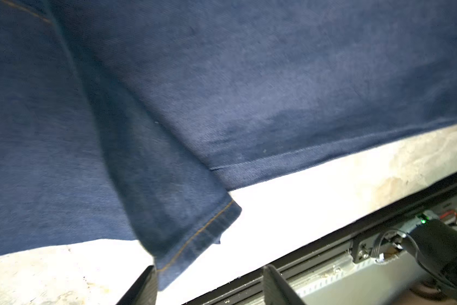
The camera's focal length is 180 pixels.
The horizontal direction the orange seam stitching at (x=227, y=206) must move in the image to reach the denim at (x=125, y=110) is left.
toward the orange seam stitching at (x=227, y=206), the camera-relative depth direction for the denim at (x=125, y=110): farther
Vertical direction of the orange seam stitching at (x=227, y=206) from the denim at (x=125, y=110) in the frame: down
